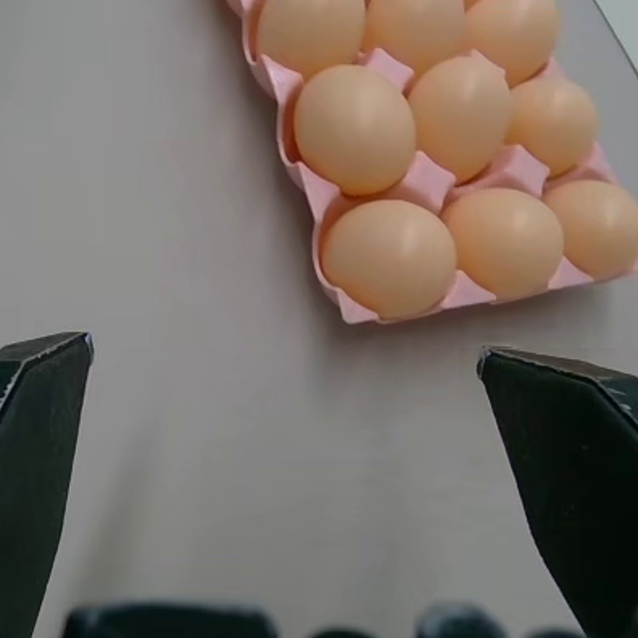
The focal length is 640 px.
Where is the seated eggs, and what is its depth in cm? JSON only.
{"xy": [358, 131], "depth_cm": 21.0}
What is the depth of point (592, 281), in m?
0.23
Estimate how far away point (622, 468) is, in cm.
6.8
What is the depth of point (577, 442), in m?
0.08
